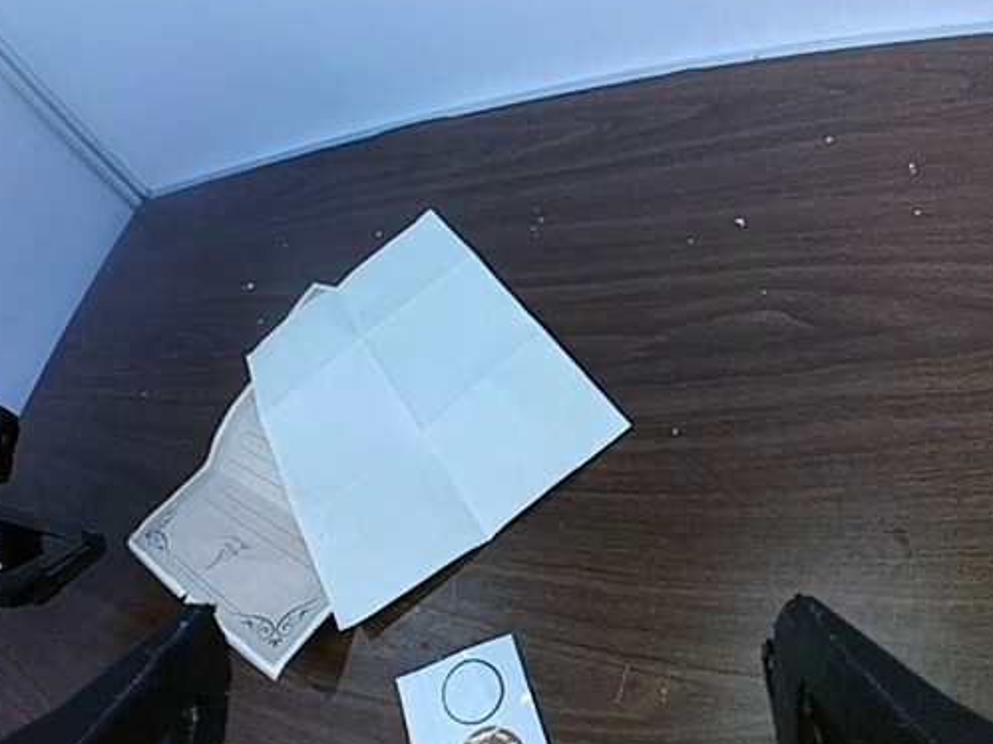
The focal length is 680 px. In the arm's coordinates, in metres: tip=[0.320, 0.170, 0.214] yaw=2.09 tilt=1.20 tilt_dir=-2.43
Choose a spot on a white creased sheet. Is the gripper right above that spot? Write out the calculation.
White creased sheet: at (432, 414)
Going straight down, the gripper lands at: (718, 723)
Offset right in the picture: about -0.136 m
Offset up in the picture: about 0.188 m
Picture right, in the arm's axes = (cos(yaw), sin(yaw)) = (cos(2.09), sin(2.09)) = (-0.496, 0.868)
Picture up, in the arm's axes = (-sin(yaw), cos(yaw)) = (-0.868, -0.496)
Move = offset right * picture right + offset up * picture up = -0.136 * (-0.496, 0.868) + 0.188 * (-0.868, -0.496) = (-0.096, -0.211) m
Target = tip + move = (0.320, 0.170) + (-0.096, -0.211) = (0.224, -0.041) m
Distance to move = sqrt((-0.096)^2 + (-0.211)^2) = 0.232 m
Lined up (within 0.02 m)? 0.232 >= 0.02, so no
